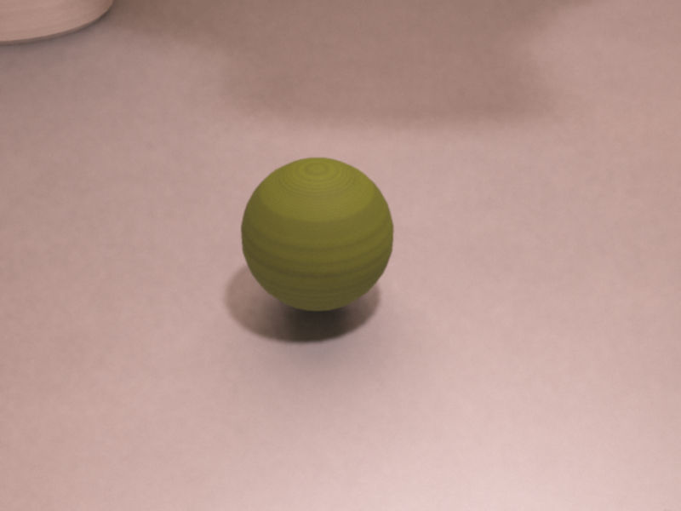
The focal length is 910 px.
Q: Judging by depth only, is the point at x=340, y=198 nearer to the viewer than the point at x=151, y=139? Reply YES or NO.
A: YES
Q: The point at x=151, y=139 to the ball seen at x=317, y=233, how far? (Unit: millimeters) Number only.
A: 178
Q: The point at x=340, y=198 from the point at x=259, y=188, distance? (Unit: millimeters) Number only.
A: 33
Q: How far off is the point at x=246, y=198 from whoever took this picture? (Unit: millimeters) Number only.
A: 414
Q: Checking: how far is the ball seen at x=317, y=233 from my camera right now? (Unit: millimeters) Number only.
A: 312
